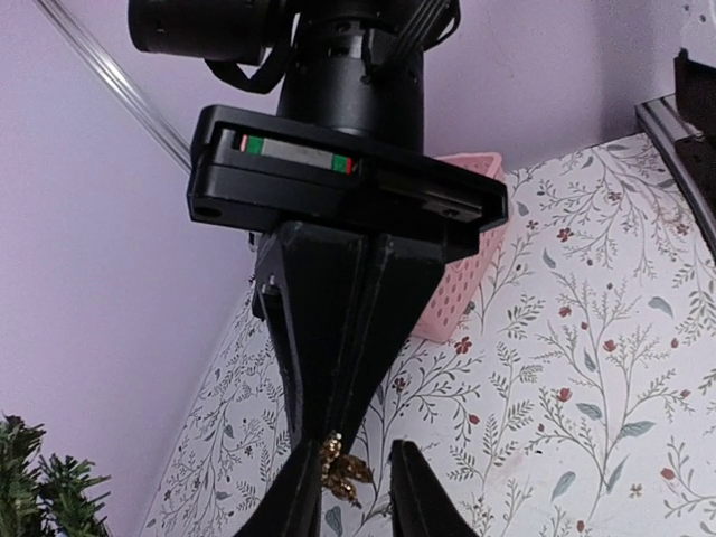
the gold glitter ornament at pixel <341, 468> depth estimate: 10.2 centimeters
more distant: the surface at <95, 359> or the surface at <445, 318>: The surface at <95, 359>
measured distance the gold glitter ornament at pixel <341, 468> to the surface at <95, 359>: 54.6 centimeters
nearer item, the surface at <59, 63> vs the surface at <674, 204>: The surface at <674, 204>
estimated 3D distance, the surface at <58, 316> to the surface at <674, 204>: 79.1 centimeters
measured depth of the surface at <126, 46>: 52.7 centimeters
